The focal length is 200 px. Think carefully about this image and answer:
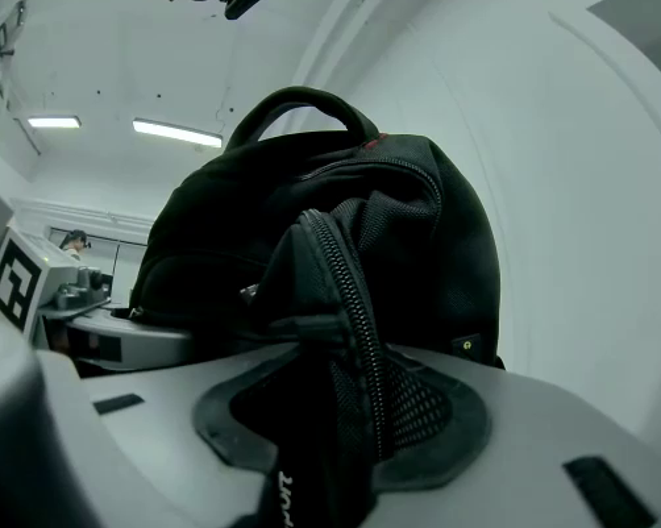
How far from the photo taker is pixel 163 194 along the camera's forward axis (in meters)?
2.615

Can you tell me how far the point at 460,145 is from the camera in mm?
548

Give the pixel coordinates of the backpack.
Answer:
(316, 236)

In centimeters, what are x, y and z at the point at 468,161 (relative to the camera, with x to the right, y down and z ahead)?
(45.7, -34.0, 52.6)

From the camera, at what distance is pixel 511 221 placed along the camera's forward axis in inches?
16.22

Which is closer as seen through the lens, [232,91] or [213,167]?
[213,167]

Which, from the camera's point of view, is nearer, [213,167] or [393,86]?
[213,167]

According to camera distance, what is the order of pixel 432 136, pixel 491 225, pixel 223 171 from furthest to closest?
pixel 432 136 → pixel 491 225 → pixel 223 171

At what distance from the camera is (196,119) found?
2.073 metres

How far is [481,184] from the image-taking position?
49.0cm

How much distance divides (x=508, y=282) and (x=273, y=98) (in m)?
0.624

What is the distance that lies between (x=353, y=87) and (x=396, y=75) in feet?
2.210

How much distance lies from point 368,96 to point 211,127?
2.375 m

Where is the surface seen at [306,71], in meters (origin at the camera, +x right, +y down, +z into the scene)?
(-0.217, -1.514, 1.179)

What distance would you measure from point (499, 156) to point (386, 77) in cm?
103.7

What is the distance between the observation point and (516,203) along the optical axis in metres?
0.396

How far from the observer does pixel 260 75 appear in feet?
5.308

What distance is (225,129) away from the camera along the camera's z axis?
91.26 inches
